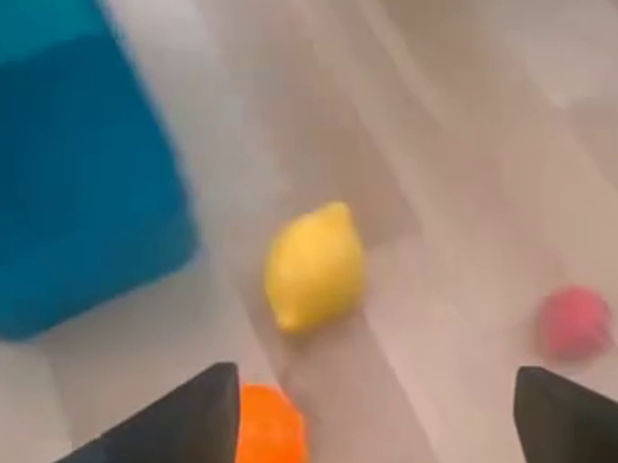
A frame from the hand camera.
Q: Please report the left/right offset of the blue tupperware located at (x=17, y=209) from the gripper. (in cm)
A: Left 16.9 cm.
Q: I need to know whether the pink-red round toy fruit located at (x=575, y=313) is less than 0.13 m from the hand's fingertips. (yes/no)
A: No.
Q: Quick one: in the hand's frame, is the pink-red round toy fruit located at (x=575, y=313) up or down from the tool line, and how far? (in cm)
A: Down 3.6 cm.
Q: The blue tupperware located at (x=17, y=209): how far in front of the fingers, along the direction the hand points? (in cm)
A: 20.0 cm.
